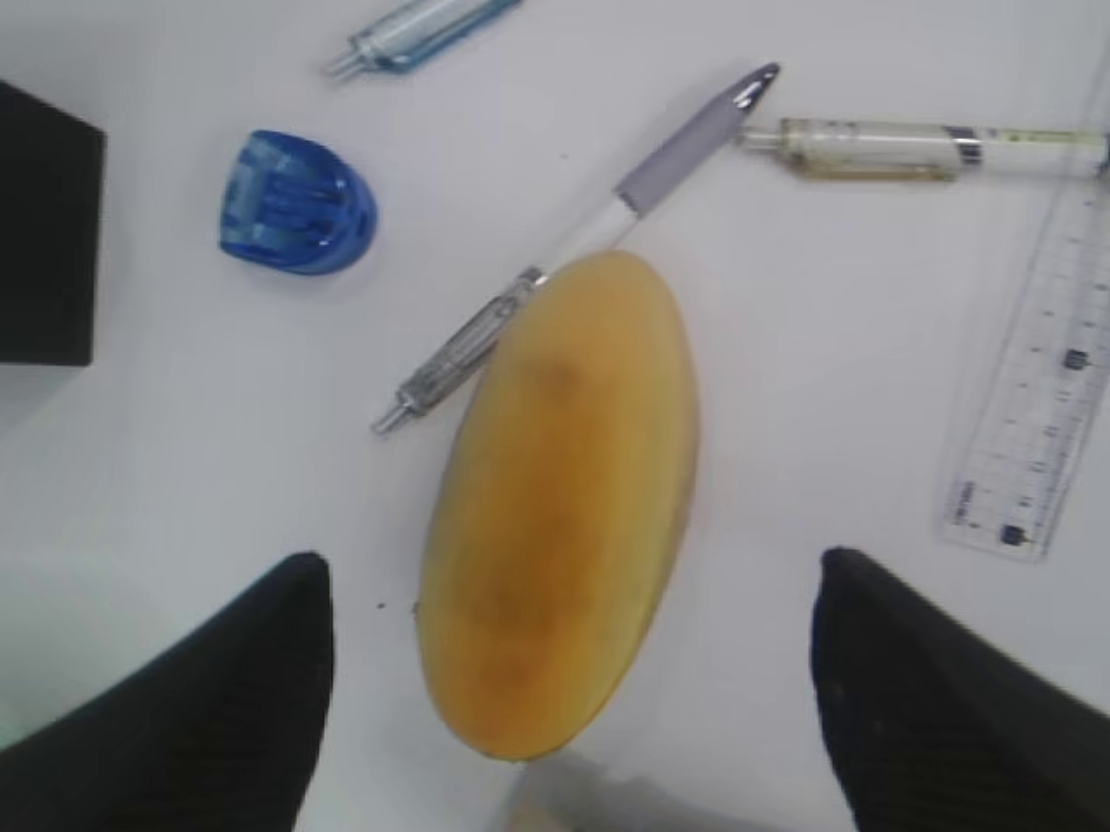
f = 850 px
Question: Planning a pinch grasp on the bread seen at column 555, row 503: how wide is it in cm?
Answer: about 5.7 cm

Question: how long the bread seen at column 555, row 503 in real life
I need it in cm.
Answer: about 11.7 cm

